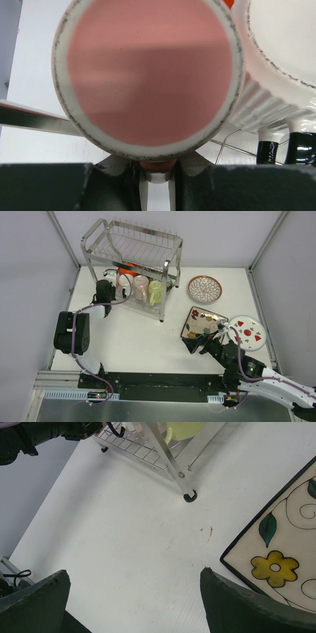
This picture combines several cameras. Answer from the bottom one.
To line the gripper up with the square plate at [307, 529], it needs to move 20.4cm to the right.
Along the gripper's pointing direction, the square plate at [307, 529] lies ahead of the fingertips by 9.8cm.
